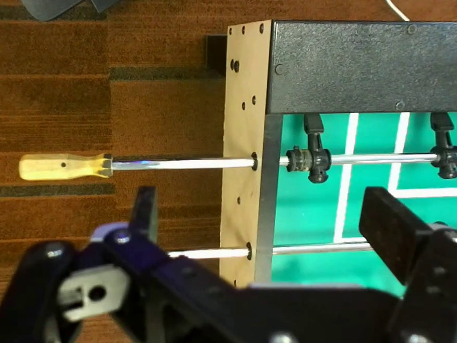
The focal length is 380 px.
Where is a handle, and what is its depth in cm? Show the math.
Location: (42, 167)
Edge pixels: (19, 167), (111, 166)
Span in the image = √((111 − 19)² + (167 − 166)²) = 92 px
True span ≈ 13.0 cm
Depth = focal length × true span / span in the image = 380 × 13.0 / 92 = 53.7 cm
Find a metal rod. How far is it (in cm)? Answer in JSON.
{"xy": [208, 253], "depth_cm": 60.5}
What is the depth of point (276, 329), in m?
0.072
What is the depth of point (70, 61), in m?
1.393
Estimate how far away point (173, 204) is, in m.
1.570
